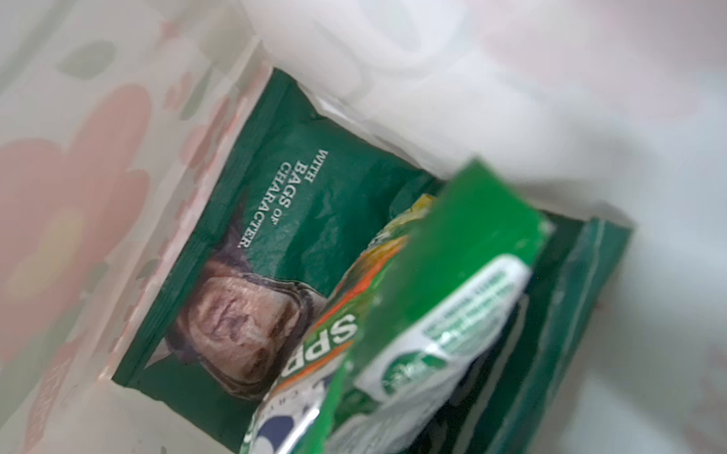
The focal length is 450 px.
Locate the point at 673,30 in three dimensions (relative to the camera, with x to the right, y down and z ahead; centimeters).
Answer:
(3.7, -2.3, 6.9)

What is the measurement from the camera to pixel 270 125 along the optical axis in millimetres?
217

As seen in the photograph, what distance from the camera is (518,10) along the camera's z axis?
77 mm

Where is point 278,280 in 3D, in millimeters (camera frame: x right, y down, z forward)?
(-46, 27, 229)

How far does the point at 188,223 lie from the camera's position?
21.8 centimetres

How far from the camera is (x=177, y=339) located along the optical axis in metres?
0.226

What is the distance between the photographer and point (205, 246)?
0.226 metres

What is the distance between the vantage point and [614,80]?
8.0 cm

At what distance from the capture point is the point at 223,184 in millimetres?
218

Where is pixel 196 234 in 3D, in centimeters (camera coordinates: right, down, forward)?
(-9.0, 0.4, 22.5)

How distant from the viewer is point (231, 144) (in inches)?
8.41

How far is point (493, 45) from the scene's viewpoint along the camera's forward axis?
8.6cm
